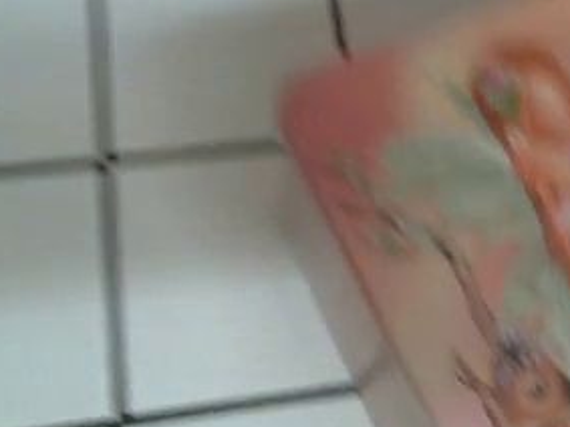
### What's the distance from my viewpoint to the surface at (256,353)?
29.0 centimetres

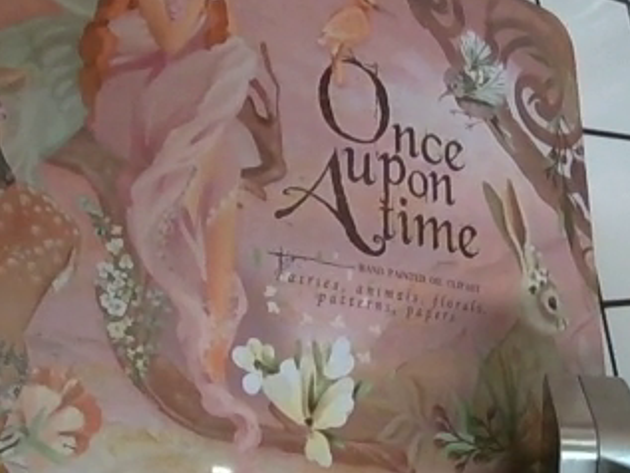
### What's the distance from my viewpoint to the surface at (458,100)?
25.9 centimetres

